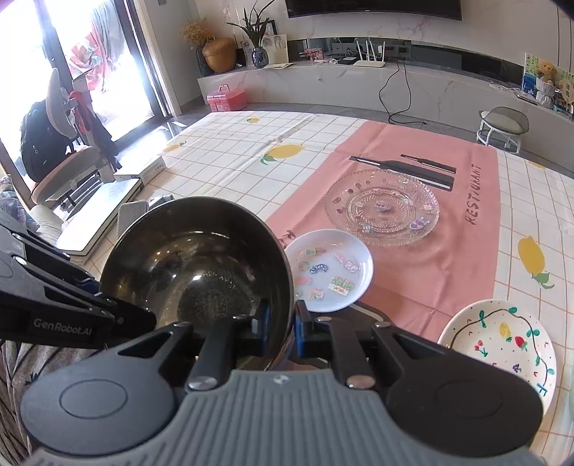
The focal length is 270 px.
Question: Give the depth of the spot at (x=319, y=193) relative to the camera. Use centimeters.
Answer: The camera is 37.7 centimeters from the spot at (x=319, y=193).

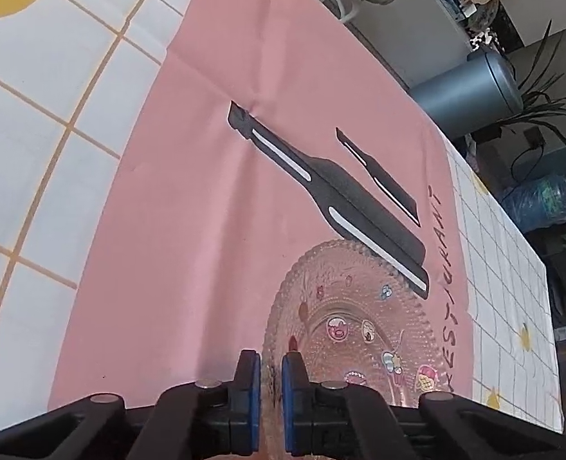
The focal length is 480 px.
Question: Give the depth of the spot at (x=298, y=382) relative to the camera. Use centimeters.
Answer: The camera is 12.1 centimeters from the spot at (x=298, y=382).

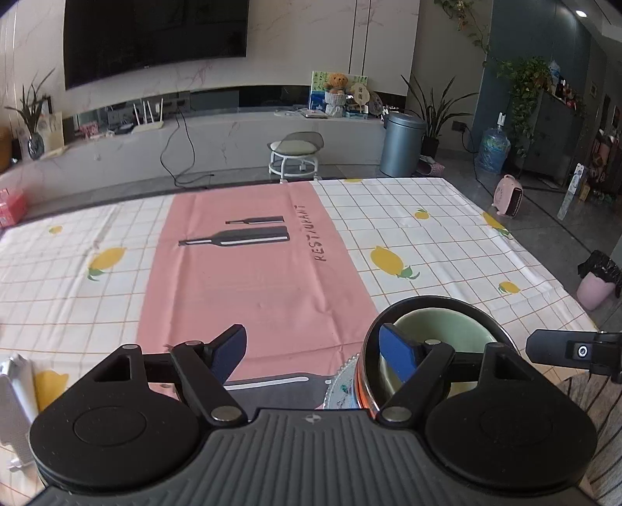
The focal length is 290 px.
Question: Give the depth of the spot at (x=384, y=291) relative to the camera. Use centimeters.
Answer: The camera is 38.0 centimeters from the spot at (x=384, y=291).

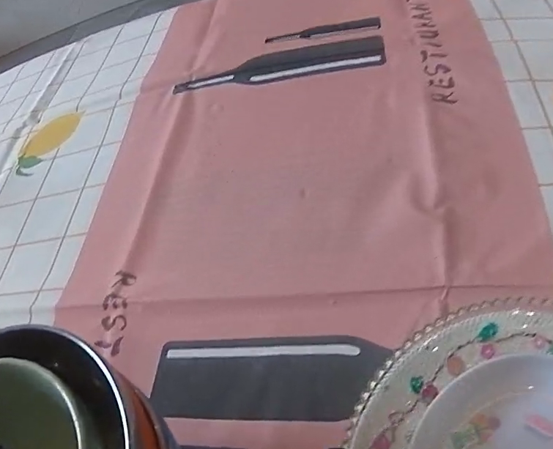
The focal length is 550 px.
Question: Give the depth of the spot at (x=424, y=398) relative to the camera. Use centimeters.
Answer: The camera is 21.5 centimeters from the spot at (x=424, y=398).

